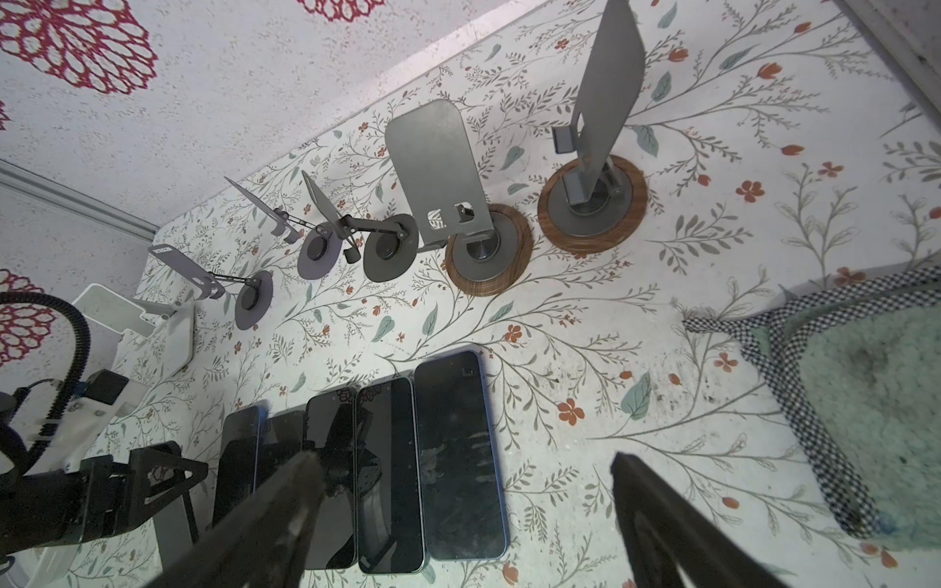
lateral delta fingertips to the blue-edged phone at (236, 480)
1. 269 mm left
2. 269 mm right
1
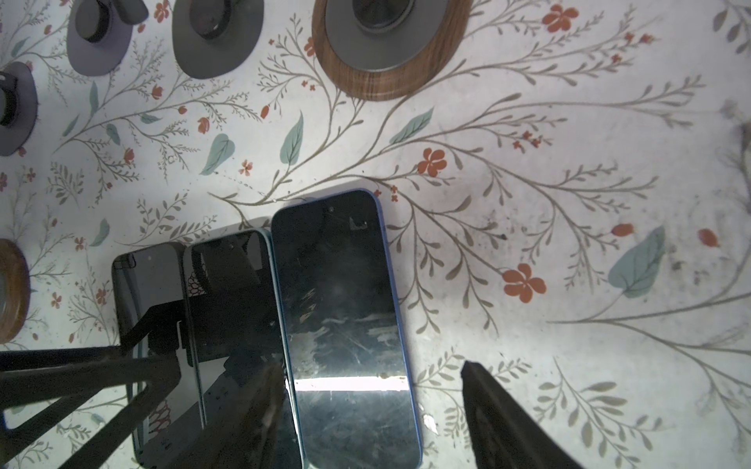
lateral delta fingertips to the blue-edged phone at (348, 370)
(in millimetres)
15 mm left
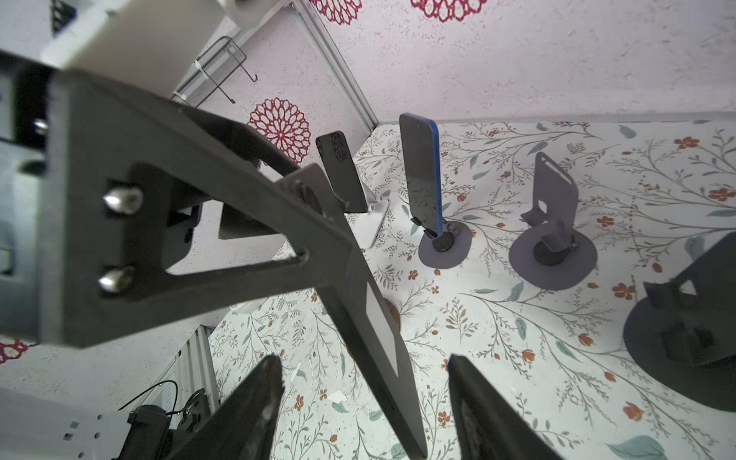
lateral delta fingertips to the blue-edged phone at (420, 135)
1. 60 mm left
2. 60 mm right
2
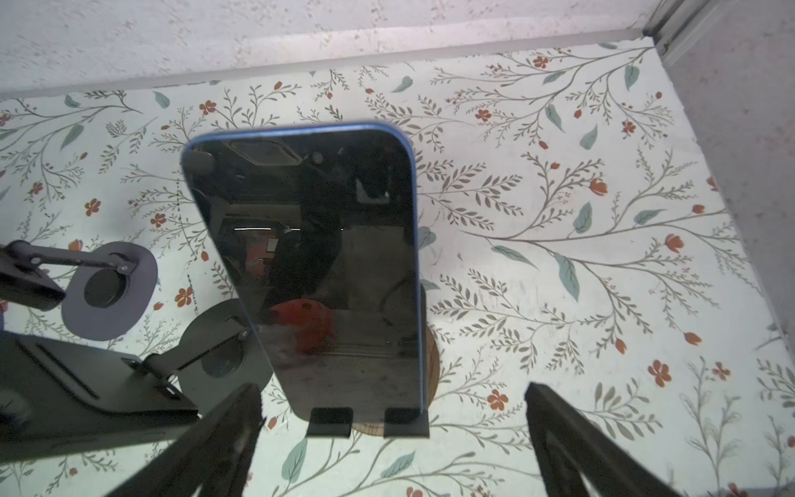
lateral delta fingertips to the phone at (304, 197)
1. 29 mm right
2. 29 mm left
2
